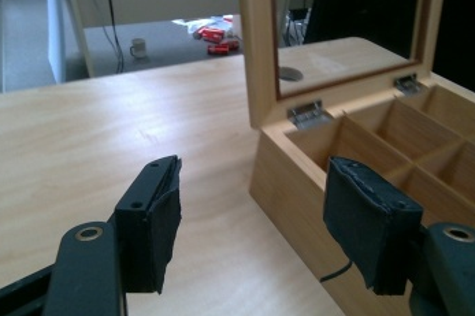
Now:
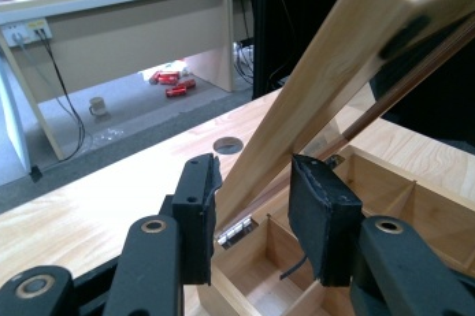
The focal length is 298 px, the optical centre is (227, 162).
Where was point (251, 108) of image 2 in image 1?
[314, 49]
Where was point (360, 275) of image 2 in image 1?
on the gripper
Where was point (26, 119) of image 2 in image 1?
[69, 47]
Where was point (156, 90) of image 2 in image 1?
[198, 45]
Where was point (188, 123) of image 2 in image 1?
hidden
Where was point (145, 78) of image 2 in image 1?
[189, 31]
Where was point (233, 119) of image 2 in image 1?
[295, 54]
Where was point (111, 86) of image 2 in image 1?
[155, 31]
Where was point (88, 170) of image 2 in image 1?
hidden
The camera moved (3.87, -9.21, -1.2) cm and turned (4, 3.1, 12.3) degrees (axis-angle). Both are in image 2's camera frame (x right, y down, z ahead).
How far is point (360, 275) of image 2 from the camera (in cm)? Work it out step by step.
Same point in image 1: it moves with the camera, so can't triangulate
Depth ≈ 7.1 cm
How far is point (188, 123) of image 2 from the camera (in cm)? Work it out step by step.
Same point in image 1: hidden, so can't triangulate
Depth ≈ 182.5 cm
